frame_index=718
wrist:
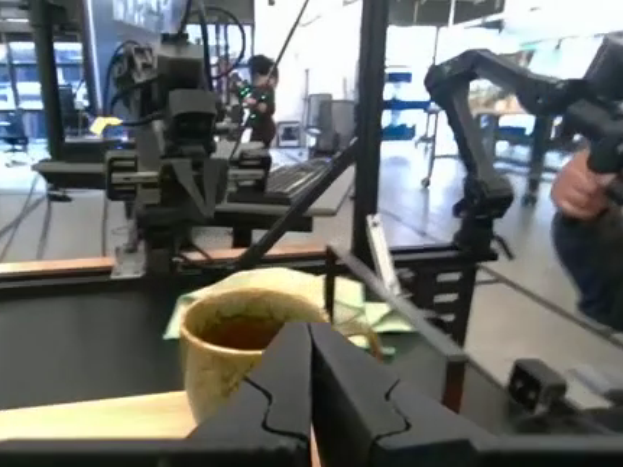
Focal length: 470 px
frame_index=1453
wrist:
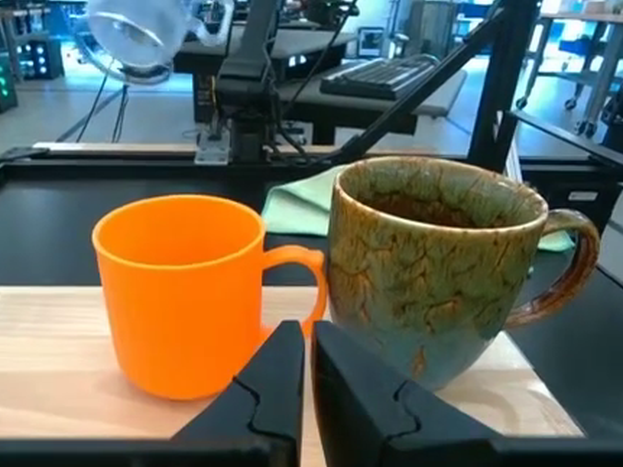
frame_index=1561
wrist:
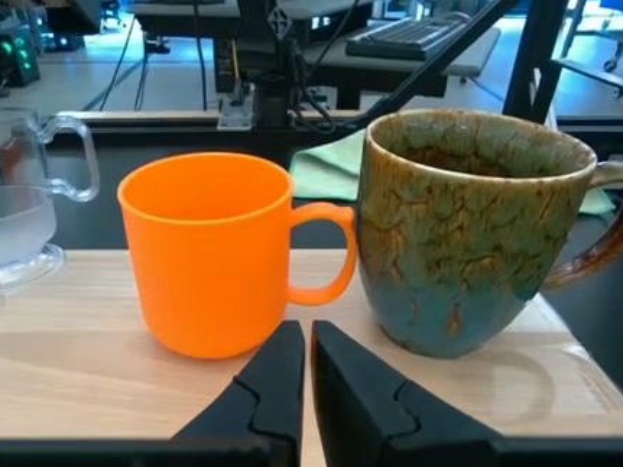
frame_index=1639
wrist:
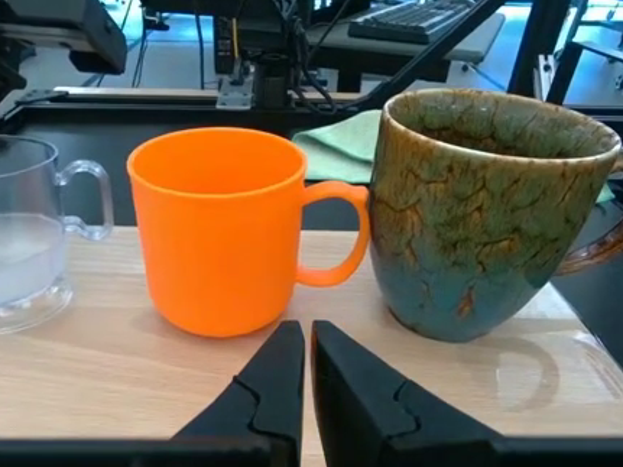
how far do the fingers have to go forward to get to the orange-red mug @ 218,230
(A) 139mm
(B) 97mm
(B)
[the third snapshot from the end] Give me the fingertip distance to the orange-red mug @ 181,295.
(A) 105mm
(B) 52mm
(A)
